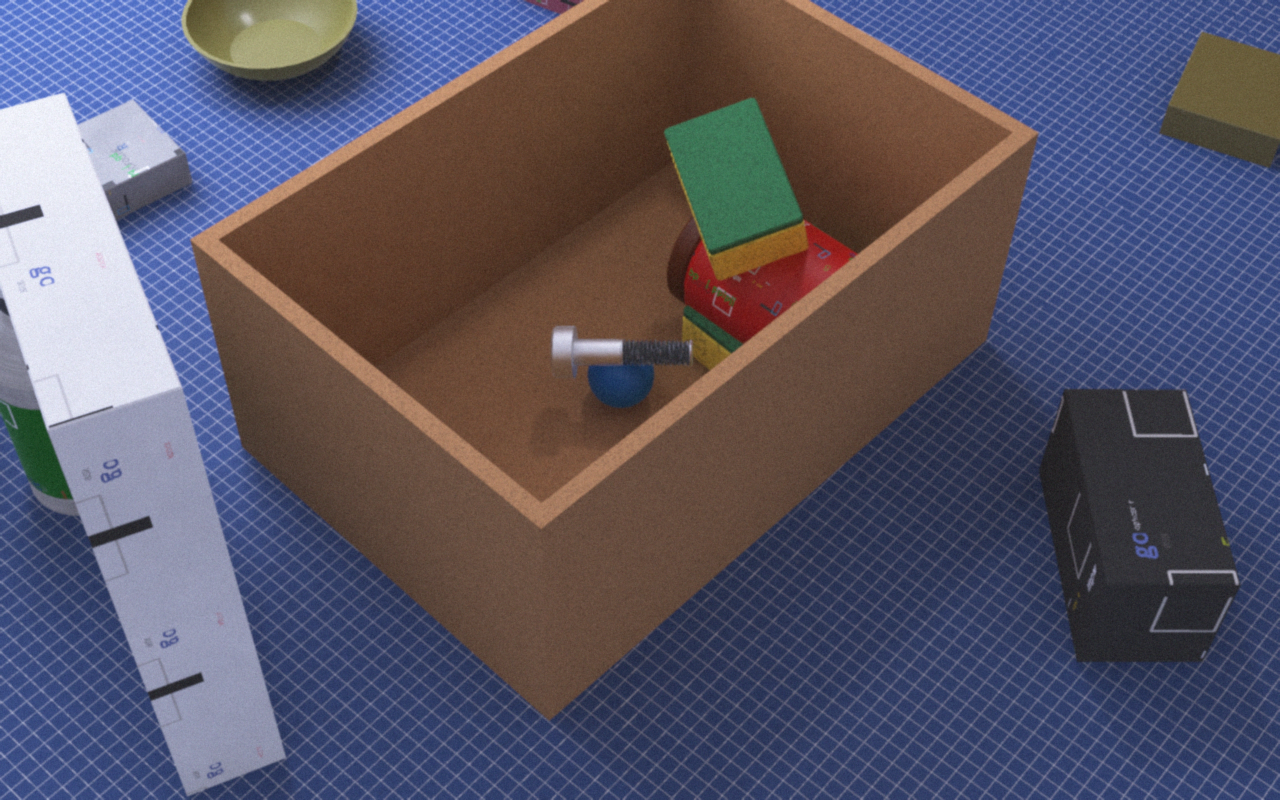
The box located at <1136, 527> sits 90 centimeters from the camera.
The sponge located at <737, 189> sits 98 centimeters from the camera.
Point <461, 743> sits 90 centimeters from the camera.
The bolt located at <611, 352> sits 100 centimeters from the camera.
Point <1066, 439> sits 96 centimeters from the camera.
